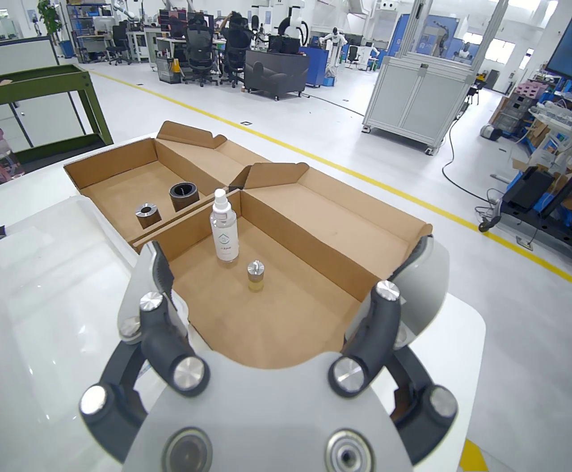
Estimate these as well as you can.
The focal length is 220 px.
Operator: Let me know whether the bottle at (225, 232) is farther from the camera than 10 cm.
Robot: Yes.
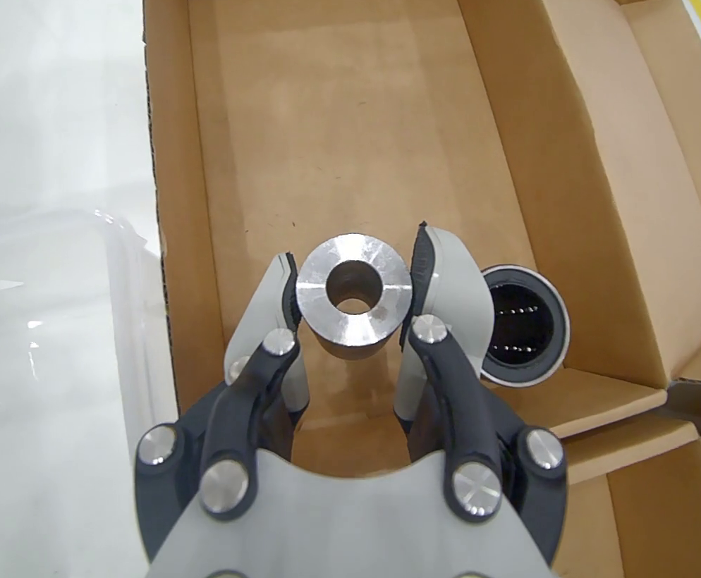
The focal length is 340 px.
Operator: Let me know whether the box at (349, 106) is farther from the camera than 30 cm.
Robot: No.
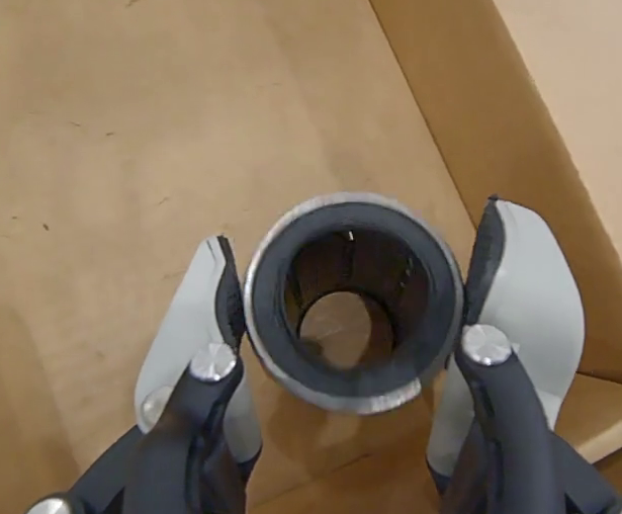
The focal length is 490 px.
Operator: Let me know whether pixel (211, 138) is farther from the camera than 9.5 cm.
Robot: Yes.
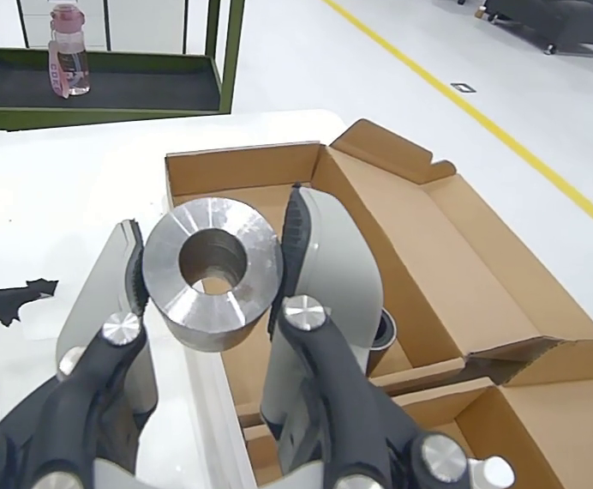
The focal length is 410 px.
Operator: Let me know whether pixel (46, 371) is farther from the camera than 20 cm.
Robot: Yes.
